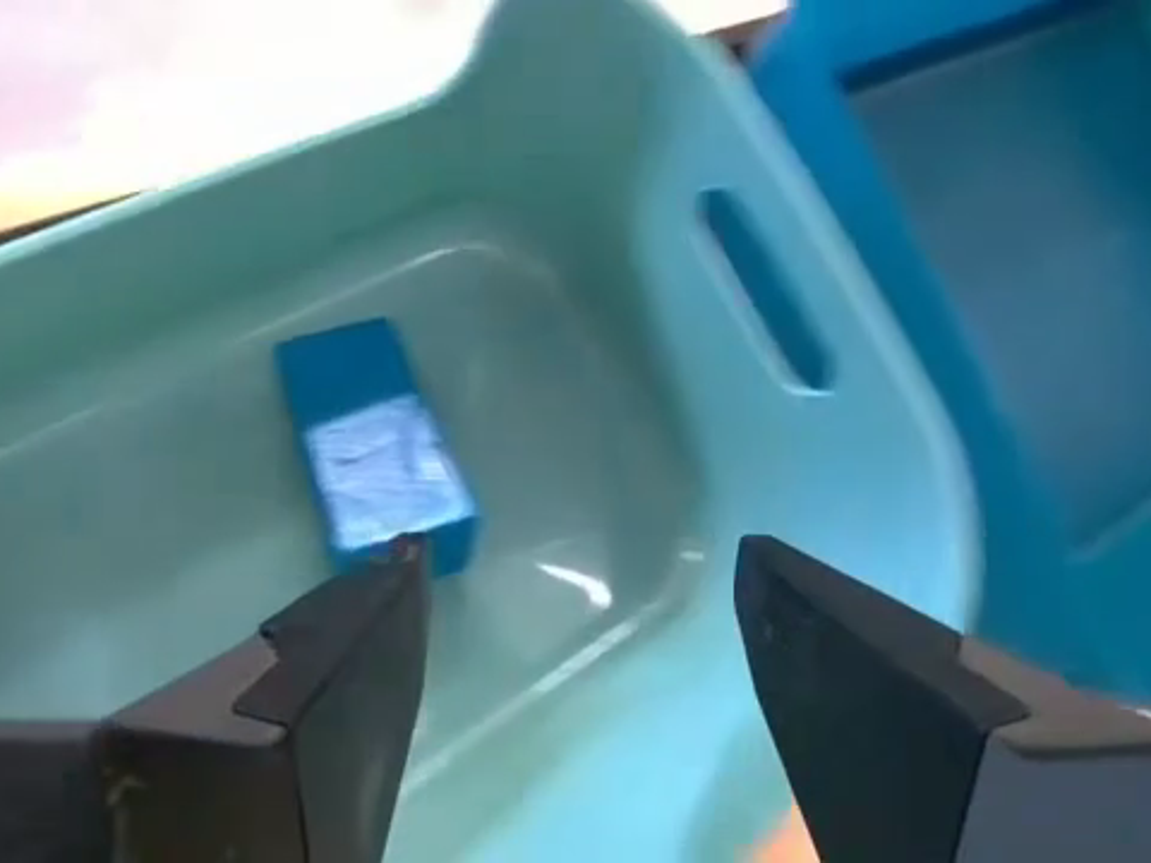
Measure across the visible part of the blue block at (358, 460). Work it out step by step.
Physical size ≈ 3.0 cm
Edges: (309, 475), (440, 436)
Size in pixels = √((440 − 309)² + (475 − 436)²) = 137 px
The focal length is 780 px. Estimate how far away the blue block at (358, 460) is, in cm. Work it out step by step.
Depth = focal length × physical size / size in pixels = 780 × 3.0 / 137 = 17.1 cm
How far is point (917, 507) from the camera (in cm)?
14.5
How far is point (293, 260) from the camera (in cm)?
18.0
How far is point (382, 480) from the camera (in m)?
0.17
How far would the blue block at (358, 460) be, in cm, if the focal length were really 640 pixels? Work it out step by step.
Depth = focal length × physical size / size in pixels = 640 × 3.0 / 137 = 14.0 cm
